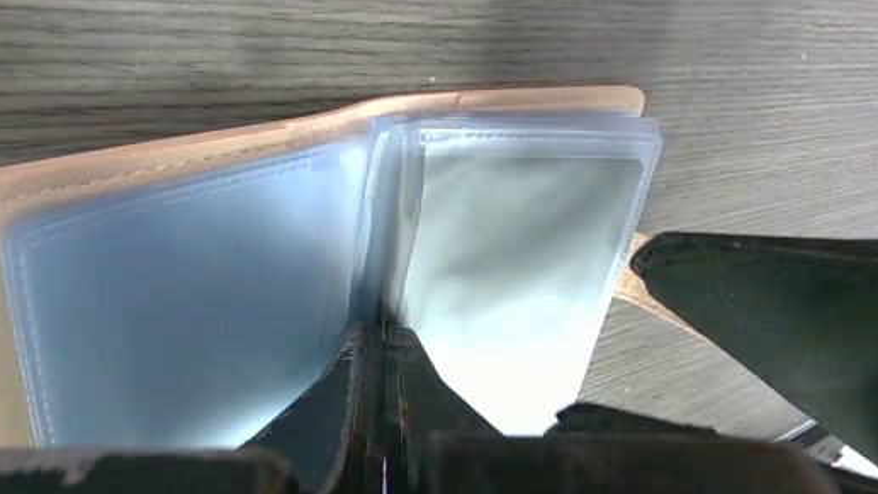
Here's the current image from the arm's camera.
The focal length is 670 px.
To line up with the card holder @ (x=180, y=308), the gripper must shift left.
